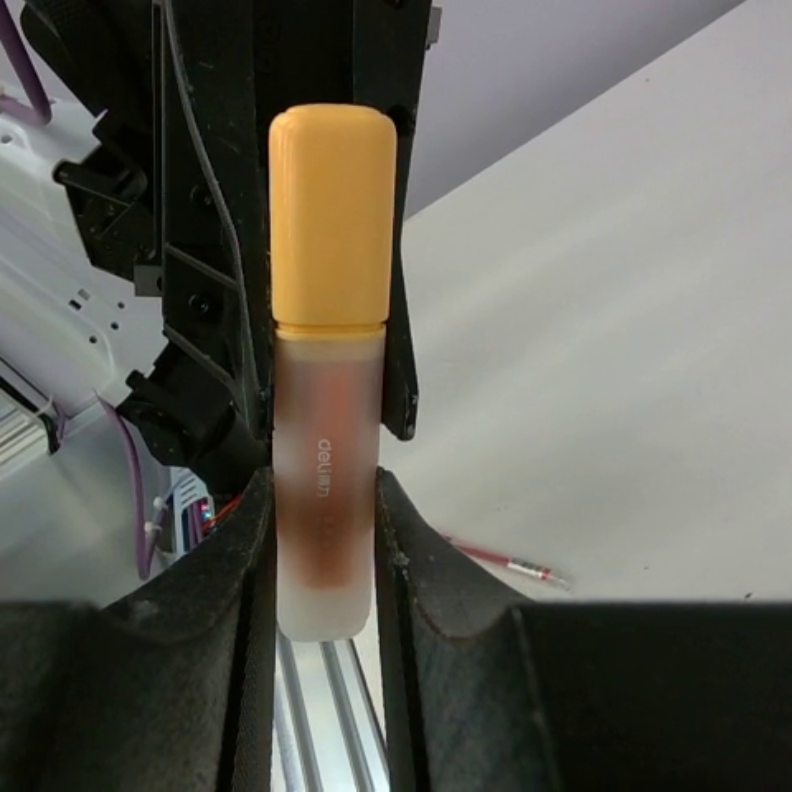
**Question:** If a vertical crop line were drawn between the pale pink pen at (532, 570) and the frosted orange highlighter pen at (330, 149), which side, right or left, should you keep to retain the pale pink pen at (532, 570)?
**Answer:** Right.

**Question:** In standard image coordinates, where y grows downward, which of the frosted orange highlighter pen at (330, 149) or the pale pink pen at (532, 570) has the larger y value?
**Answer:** The pale pink pen.

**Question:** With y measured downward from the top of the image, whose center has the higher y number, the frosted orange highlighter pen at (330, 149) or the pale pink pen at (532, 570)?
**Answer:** The pale pink pen.

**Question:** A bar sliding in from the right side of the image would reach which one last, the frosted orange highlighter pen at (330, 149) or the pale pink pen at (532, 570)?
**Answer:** The frosted orange highlighter pen.

